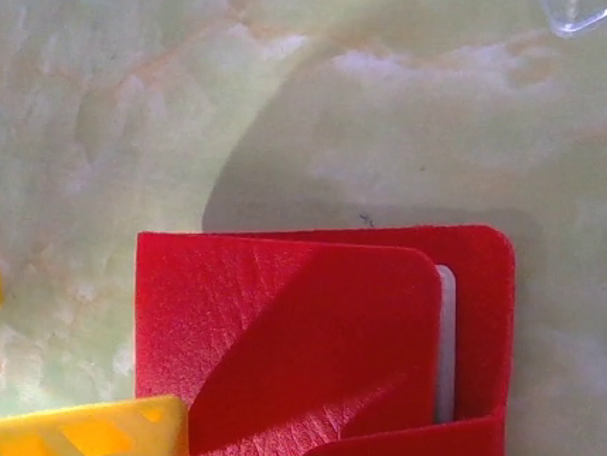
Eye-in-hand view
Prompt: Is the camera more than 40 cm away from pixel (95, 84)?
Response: no

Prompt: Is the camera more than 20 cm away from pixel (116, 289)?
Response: no

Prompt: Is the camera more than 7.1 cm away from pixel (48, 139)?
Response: yes

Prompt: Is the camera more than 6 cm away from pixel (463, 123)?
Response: yes

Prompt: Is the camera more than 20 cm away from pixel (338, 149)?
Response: no

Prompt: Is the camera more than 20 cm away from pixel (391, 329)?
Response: no

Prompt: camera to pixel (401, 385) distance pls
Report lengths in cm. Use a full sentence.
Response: The z-distance from the camera to pixel (401, 385) is 9.0 cm.

